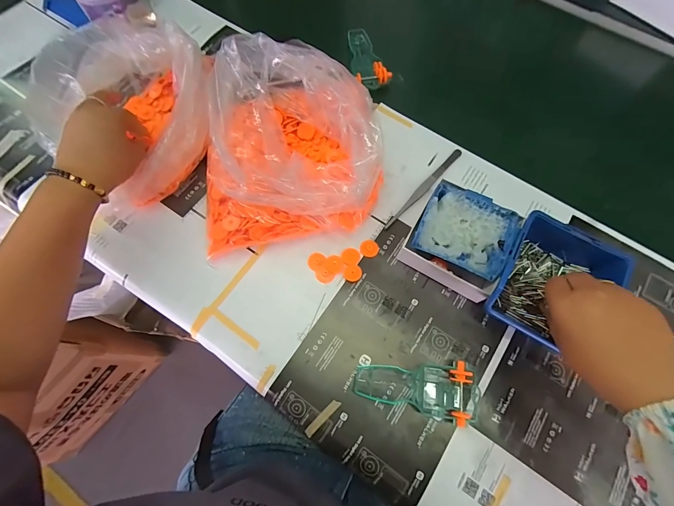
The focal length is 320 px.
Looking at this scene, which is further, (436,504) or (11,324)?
(436,504)

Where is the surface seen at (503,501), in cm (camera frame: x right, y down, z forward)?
(16.1, 24.0, 30.7)

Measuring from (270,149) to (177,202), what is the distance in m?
0.137

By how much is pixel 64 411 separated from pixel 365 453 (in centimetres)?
80.8

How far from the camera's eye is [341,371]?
346 mm

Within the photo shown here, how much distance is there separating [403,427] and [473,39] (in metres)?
0.814

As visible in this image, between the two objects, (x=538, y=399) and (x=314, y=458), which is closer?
(x=538, y=399)

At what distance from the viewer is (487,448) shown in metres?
0.321

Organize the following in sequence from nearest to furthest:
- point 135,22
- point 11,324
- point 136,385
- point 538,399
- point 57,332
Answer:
point 11,324 → point 57,332 → point 538,399 → point 135,22 → point 136,385

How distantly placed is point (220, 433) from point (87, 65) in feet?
1.694

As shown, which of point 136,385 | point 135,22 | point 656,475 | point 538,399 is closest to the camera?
point 656,475

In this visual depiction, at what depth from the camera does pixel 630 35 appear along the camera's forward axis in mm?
574

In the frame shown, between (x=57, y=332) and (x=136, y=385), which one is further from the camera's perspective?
(x=136, y=385)

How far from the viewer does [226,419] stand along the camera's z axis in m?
0.474

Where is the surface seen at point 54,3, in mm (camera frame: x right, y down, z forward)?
(-399, -352, 449)

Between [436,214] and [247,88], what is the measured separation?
0.917 feet

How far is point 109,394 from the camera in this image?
0.862 metres

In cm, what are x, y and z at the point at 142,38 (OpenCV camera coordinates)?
(-22.9, -25.3, 37.4)

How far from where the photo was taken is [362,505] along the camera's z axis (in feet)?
1.267

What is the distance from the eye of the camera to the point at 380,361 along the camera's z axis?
1.151ft

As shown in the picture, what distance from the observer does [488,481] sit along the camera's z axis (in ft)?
1.024

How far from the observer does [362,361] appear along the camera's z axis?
1.147 feet

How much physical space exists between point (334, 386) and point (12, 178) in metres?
0.485
